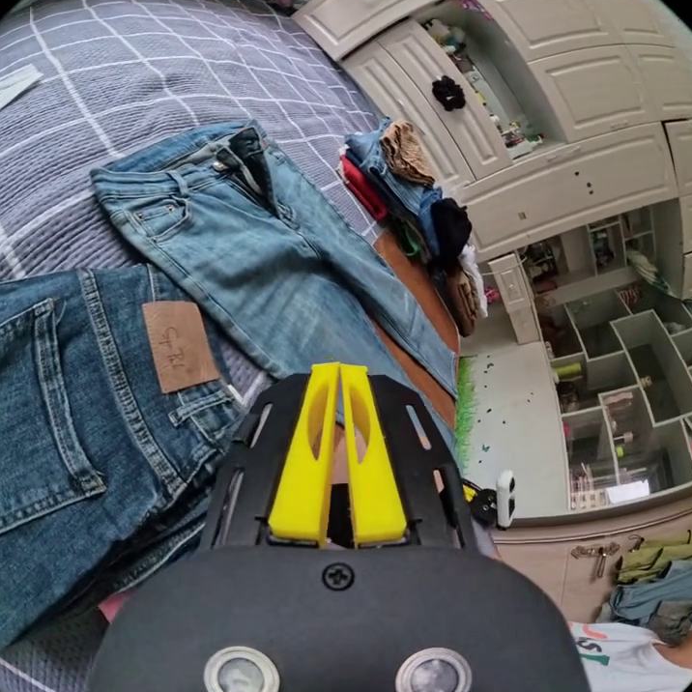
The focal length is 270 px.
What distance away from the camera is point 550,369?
7.610 feet

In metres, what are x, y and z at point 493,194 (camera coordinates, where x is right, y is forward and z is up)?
(1.170, 1.813, 1.220)

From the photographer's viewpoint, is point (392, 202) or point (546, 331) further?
point (546, 331)

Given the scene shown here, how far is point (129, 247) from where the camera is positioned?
337mm

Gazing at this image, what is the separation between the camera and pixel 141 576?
0.176 m

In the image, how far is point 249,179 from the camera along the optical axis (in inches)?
21.55

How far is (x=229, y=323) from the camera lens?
1.386 ft

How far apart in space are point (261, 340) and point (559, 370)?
3004mm

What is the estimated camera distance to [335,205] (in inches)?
36.51

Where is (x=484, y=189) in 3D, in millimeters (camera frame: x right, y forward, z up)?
(1097, 1816, 1253)

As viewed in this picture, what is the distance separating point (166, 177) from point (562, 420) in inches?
115.32

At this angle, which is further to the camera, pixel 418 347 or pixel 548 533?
pixel 548 533

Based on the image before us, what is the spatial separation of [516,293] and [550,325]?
1.249m

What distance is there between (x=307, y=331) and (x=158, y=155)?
50.0cm

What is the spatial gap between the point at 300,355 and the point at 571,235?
3.562 metres

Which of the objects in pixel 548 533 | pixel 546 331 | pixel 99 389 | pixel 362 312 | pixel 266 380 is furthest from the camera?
pixel 546 331

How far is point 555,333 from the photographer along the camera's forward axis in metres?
2.866

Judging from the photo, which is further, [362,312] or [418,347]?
[418,347]

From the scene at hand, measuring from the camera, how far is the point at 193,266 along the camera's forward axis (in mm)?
379

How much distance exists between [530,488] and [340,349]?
83.76 inches

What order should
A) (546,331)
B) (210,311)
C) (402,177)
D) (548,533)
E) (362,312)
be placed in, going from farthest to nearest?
(546,331) → (548,533) → (402,177) → (362,312) → (210,311)

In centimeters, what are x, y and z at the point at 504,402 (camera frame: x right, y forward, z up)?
(158.3, 241.9, -54.1)

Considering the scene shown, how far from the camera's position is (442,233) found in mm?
1254
